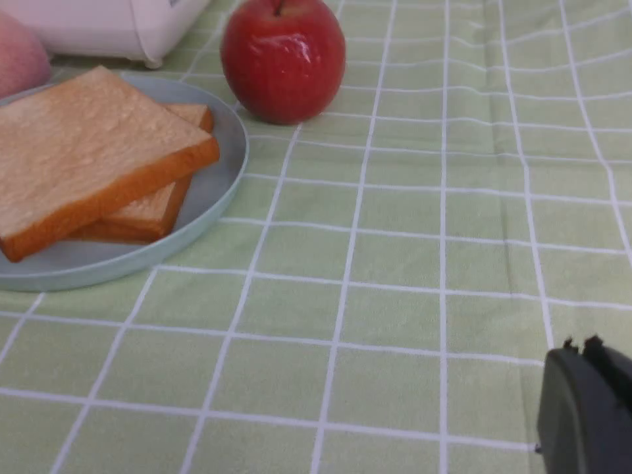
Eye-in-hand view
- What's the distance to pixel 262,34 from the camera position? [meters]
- 0.359 m
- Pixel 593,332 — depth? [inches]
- 10.4 in
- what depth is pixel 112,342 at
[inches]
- 10.7 in
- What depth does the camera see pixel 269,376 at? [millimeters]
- 254 mm
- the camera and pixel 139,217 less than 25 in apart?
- yep
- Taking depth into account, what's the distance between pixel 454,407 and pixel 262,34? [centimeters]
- 24.1 cm
